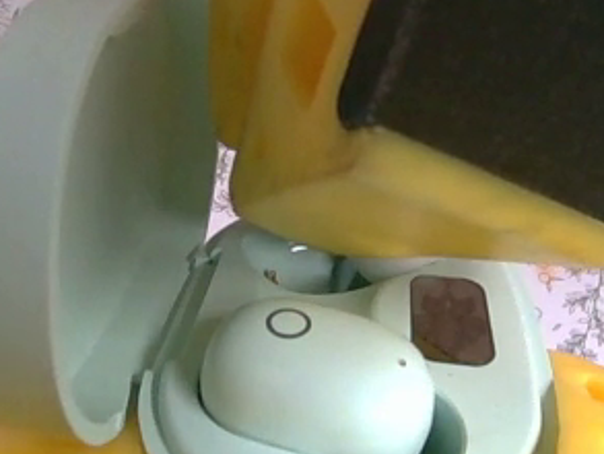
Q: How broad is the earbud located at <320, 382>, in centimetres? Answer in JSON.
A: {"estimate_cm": 1.3}
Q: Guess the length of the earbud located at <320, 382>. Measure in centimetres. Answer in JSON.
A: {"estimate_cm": 2.0}
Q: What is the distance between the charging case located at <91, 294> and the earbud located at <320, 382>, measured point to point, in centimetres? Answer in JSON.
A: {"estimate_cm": 2.2}
